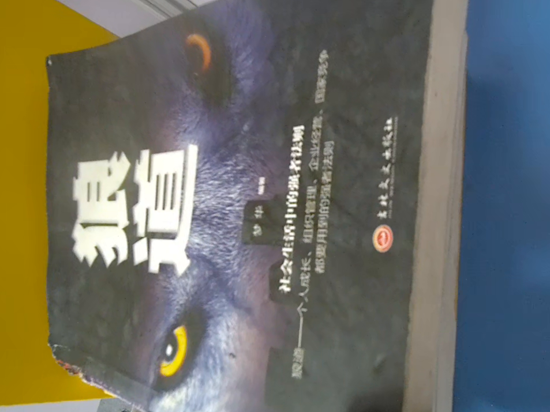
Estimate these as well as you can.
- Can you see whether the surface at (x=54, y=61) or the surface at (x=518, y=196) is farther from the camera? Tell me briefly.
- the surface at (x=54, y=61)
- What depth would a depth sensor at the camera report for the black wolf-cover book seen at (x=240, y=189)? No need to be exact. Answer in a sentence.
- It's 14 cm away.
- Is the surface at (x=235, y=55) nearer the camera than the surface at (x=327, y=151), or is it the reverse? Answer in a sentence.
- It's the surface at (x=327, y=151).
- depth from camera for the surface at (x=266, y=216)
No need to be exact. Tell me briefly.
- About 13 cm from the camera.
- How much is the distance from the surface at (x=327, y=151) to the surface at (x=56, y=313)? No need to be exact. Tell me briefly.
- Just about 18 cm.
